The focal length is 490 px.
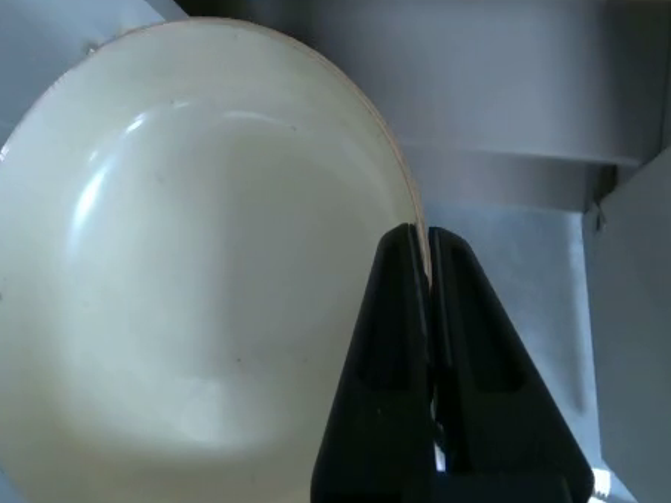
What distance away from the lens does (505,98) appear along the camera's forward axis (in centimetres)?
52.9

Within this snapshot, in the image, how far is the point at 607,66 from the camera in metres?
0.491

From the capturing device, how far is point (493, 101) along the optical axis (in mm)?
531

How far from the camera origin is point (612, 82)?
49.4 centimetres

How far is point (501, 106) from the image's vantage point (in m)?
0.529

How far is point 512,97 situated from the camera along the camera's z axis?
52.5 centimetres

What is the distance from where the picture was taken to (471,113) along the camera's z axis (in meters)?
0.538

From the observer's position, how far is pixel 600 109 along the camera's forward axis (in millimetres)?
502
